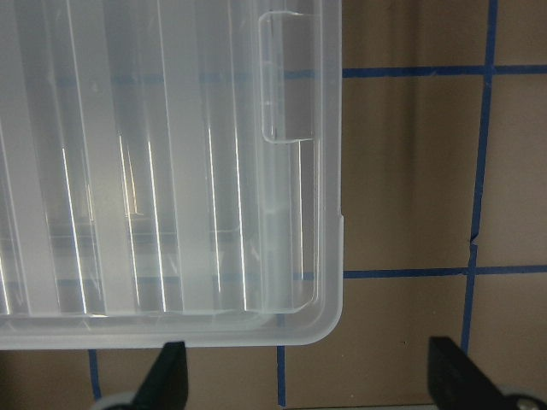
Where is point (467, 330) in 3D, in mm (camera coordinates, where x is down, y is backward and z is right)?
(168, -516, 247)

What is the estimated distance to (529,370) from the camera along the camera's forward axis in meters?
0.530

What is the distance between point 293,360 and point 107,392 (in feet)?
0.840

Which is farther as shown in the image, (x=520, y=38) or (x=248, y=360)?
(x=248, y=360)

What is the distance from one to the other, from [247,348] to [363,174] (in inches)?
10.67

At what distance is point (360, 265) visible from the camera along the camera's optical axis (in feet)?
1.626

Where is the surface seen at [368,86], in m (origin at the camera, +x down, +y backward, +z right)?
(-0.132, -0.449, 0.102)

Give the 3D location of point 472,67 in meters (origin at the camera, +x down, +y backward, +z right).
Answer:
(-0.152, -0.446, 0.219)

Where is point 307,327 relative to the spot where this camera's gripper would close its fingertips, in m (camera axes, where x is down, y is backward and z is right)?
(0.040, -0.154, 0.012)

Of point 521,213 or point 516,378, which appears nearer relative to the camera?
point 521,213

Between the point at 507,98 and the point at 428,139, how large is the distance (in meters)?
0.099

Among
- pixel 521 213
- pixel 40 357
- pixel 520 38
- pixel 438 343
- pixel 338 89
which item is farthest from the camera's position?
pixel 40 357

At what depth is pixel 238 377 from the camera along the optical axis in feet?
1.734

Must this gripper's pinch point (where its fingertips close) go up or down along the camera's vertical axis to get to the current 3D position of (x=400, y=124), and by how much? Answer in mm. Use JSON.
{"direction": "up", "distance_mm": 151}

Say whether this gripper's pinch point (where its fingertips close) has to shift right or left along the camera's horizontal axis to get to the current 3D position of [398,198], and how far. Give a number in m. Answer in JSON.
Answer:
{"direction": "right", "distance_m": 0.134}

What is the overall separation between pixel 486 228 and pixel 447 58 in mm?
210

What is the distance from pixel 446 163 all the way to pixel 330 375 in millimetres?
313

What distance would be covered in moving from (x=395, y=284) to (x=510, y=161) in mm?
202

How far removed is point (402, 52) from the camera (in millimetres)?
442

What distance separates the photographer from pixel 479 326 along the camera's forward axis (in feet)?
1.690

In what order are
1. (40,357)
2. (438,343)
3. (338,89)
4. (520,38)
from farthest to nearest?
(40,357), (520,38), (338,89), (438,343)

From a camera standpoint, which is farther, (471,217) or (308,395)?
(308,395)

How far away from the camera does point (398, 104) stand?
45.4 centimetres

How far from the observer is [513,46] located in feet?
1.449

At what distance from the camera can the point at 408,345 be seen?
1.707 feet

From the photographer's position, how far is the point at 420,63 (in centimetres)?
44.4

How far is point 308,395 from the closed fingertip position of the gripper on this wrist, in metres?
0.428
